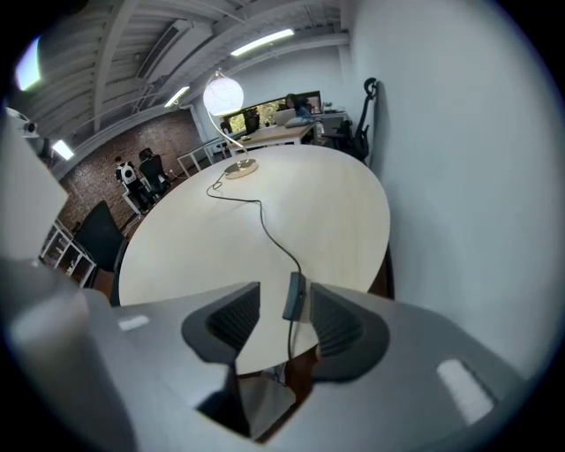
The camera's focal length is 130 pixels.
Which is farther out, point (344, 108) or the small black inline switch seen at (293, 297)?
Farther: point (344, 108)

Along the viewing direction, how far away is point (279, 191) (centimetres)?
Roughly 36.1cm from the viewpoint.

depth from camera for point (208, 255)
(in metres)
The camera is 0.248m from point (208, 255).

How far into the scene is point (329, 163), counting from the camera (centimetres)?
Its depth is about 42.8cm.

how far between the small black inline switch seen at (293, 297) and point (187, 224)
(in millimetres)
~370mm

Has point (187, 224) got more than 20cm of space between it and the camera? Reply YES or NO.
YES

